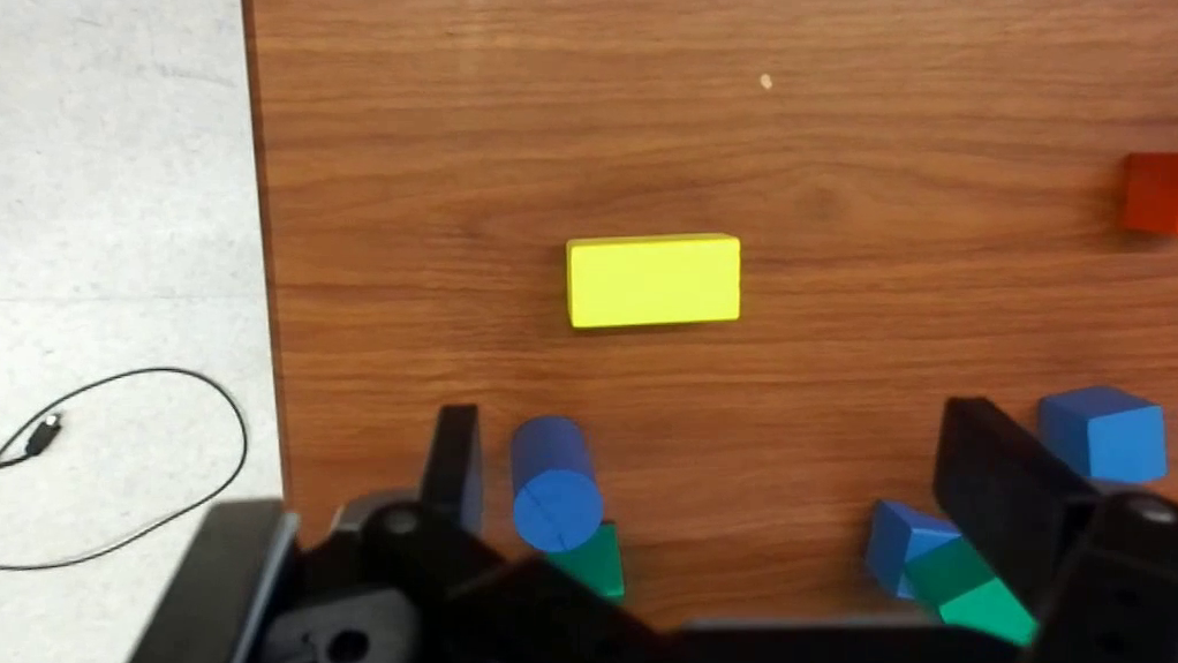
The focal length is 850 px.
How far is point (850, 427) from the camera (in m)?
0.353
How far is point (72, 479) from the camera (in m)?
1.124
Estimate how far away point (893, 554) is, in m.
0.334
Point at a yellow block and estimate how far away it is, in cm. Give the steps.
Pixel: (640, 278)
Edges: (568, 284), (739, 276)
Size in the image = √((739 − 568)² + (284 − 276)²) = 171 px
Actual size ≈ 6.1 cm
Distance from the camera = focal length × actual size ÷ size in the image = 850 × 6.1 ÷ 171 = 30.3 cm
